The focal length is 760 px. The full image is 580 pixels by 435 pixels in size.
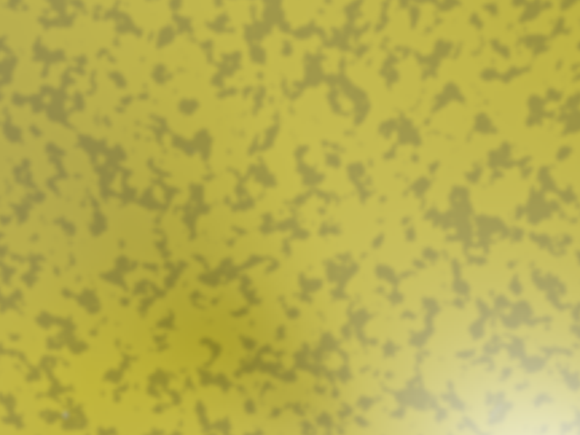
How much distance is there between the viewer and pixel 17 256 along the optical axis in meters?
0.146

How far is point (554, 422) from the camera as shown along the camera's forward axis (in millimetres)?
164

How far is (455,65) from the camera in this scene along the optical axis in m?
0.153

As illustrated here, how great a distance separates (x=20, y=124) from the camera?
143 mm

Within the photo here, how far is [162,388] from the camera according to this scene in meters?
0.152

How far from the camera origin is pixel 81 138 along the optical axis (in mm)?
145

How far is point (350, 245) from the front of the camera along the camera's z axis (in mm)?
154

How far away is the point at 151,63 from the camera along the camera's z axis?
14.5cm

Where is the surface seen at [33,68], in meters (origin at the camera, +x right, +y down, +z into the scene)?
(-0.048, -0.028, 0.142)

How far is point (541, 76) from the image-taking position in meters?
0.155
